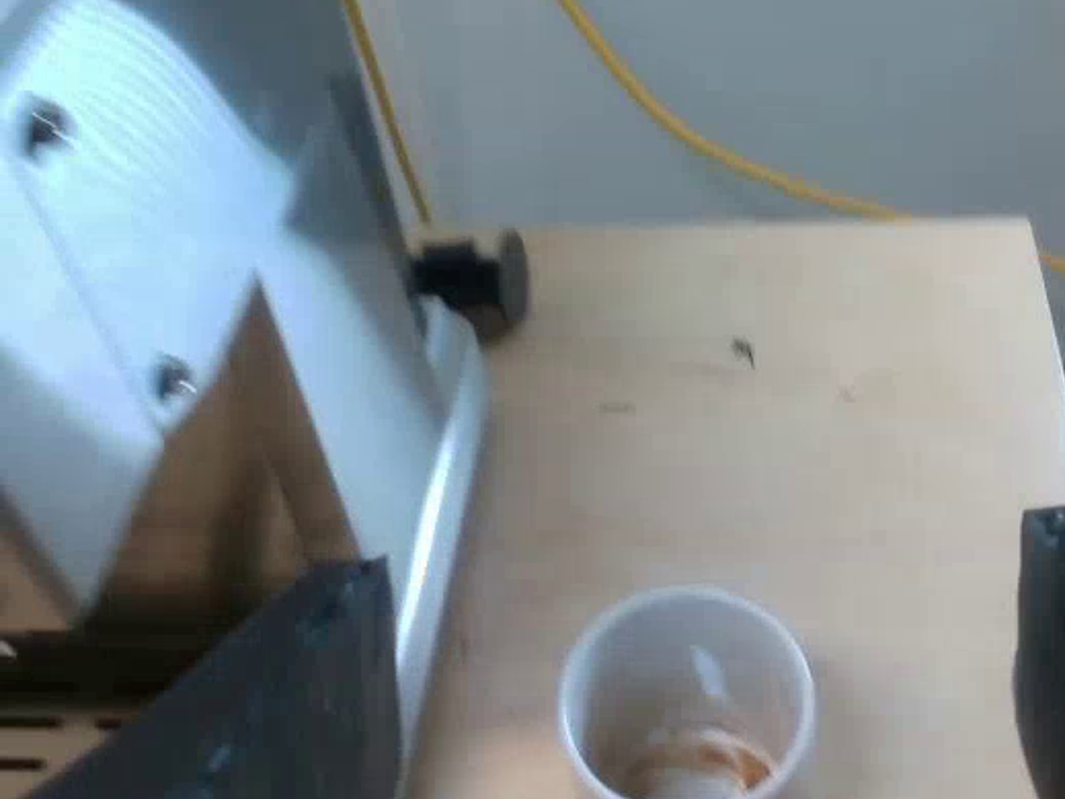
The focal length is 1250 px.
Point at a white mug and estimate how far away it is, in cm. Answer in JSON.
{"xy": [686, 711], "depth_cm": 46.2}
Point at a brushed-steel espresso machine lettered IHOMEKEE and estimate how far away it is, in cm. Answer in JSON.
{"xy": [239, 407], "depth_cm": 38.4}
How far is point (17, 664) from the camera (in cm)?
46.5
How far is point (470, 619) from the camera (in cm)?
53.6
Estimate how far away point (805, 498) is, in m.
0.576
